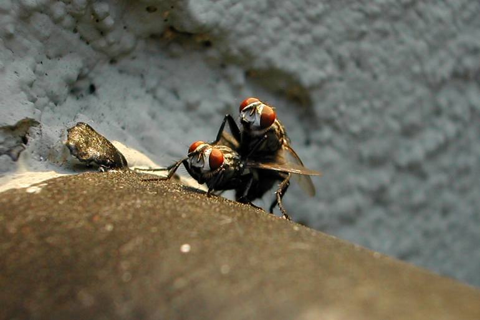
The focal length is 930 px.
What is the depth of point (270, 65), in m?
0.078
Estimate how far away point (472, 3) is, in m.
0.089
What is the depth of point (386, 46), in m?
0.084
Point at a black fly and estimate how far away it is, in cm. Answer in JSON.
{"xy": [247, 158], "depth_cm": 7.3}
